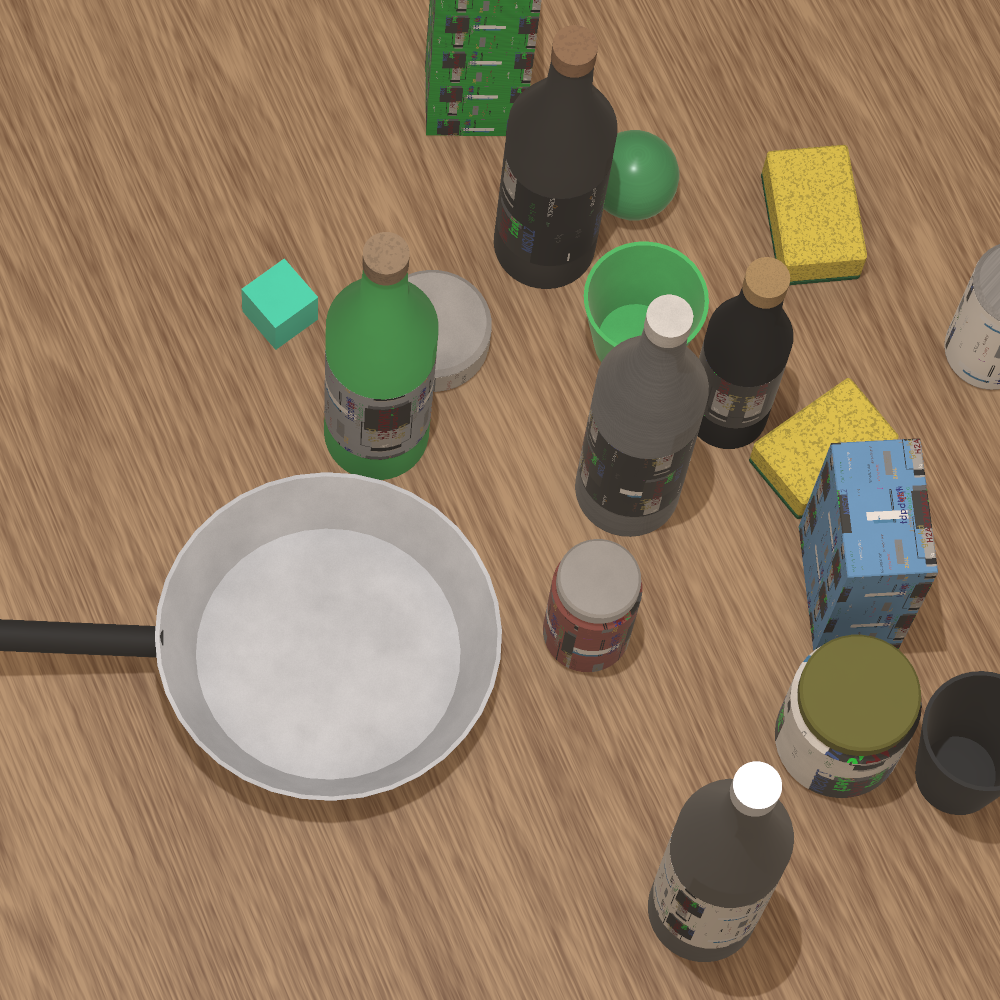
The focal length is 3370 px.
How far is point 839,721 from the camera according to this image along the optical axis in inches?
89.07

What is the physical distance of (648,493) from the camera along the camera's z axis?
2.34 m

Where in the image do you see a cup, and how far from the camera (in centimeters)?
(633, 289), 246.4 centimeters

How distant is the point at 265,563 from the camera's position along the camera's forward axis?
2.39 metres

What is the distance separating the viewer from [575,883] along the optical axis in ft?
7.62

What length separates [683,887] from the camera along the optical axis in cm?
217.5

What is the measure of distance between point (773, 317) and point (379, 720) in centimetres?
39.5

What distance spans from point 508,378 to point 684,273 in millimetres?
150

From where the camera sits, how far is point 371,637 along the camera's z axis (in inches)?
93.53

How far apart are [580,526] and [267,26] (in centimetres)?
46.3

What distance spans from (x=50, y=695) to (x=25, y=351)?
0.26 m

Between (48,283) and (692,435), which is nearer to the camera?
(692,435)

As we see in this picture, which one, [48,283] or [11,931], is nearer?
[11,931]

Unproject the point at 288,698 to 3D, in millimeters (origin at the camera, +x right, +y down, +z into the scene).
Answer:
(-148, 139, 2356)

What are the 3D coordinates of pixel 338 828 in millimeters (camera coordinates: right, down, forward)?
(-112, 227, 2328)

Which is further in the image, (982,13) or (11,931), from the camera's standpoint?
(982,13)

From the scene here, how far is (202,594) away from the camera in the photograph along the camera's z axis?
2372mm

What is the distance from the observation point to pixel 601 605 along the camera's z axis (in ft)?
7.46
